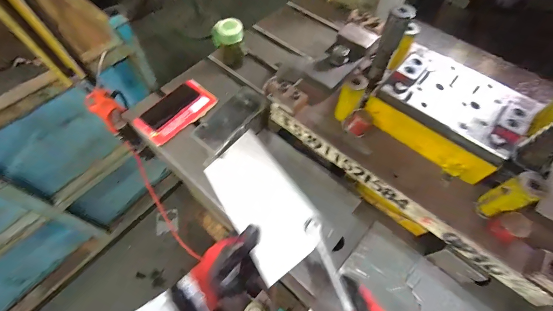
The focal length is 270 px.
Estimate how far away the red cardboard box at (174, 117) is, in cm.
71.8
